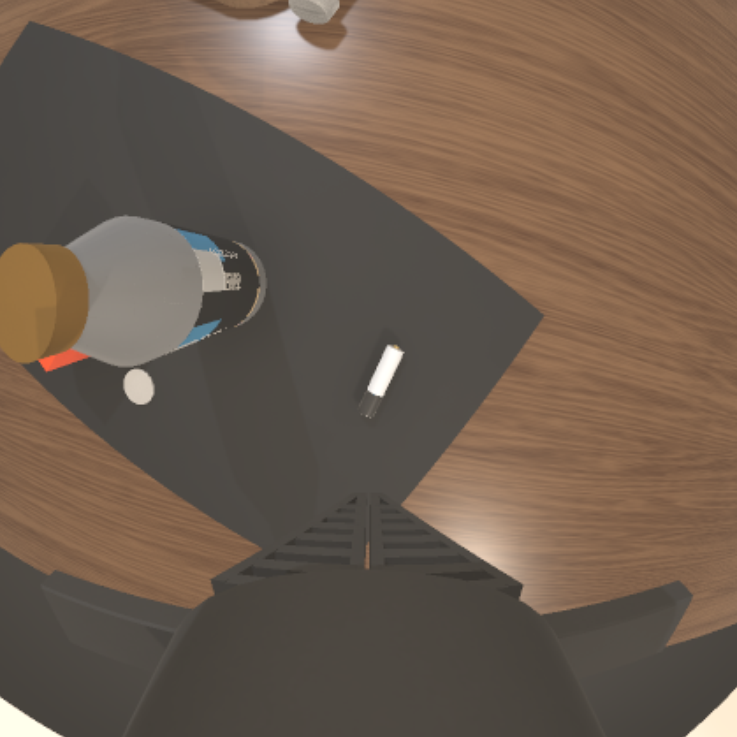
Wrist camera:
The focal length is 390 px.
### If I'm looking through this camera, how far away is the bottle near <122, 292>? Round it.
Close to 0.10 meters.

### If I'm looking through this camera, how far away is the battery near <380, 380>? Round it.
Close to 0.23 meters.

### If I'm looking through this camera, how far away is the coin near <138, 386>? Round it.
Close to 0.24 meters.

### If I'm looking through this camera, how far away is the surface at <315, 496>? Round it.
Close to 0.26 meters.

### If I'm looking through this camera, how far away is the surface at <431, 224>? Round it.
Close to 0.22 meters.

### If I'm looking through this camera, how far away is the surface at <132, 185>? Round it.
Close to 0.21 meters.

